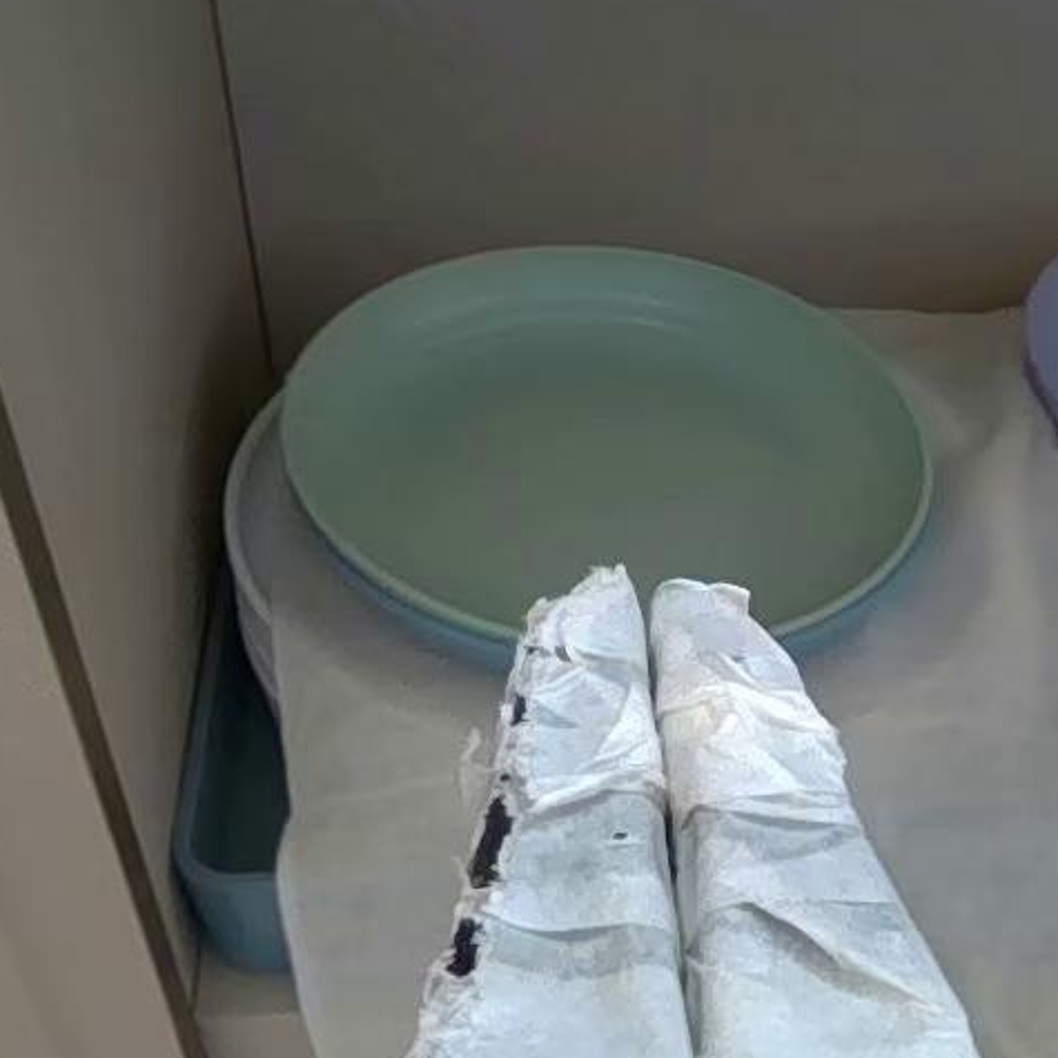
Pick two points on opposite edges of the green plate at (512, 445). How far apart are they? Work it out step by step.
Physical size ≈ 18.9 cm
Opposite edges: (284, 451), (923, 435)
Size in pixels = sqrt((923 - 284)^2 + (451 - 435)^2) = 639 px
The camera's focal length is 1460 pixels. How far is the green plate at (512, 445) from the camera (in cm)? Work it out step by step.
Distance = focal length * physical size / size in pixels = 1460 * 18.9 / 639 = 43.2 cm
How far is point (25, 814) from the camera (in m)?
0.301
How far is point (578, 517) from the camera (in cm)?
42.7
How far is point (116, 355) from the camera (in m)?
0.336
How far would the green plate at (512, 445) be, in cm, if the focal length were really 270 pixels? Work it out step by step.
Distance = focal length * physical size / size in pixels = 270 * 18.9 / 639 = 8.0 cm
